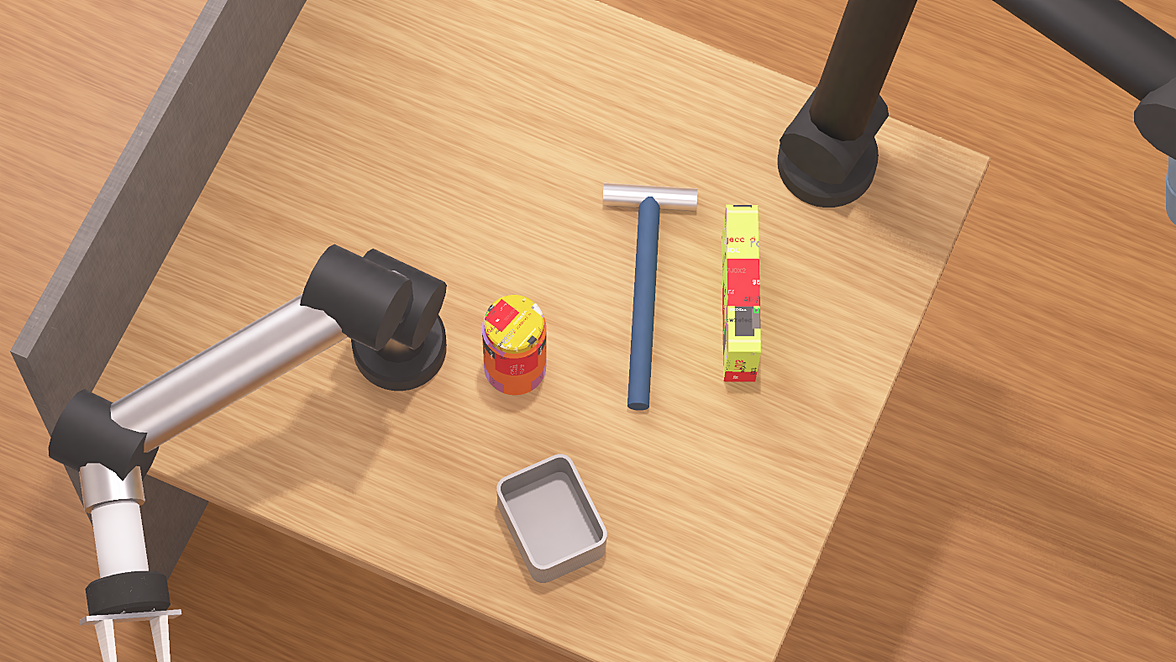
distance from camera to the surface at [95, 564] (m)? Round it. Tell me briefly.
The surface at [95, 564] lies at roughly 3.9 meters from the camera.
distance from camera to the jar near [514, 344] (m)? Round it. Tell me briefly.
The jar near [514, 344] lies at roughly 3.1 meters from the camera.
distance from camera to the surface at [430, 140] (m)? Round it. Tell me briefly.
The surface at [430, 140] lies at roughly 3.3 meters from the camera.
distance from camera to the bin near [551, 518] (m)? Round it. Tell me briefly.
The bin near [551, 518] lies at roughly 3.1 meters from the camera.
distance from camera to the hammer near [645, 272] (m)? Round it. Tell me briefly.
The hammer near [645, 272] lies at roughly 3.2 meters from the camera.
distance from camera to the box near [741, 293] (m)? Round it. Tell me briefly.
The box near [741, 293] lies at roughly 3.2 meters from the camera.
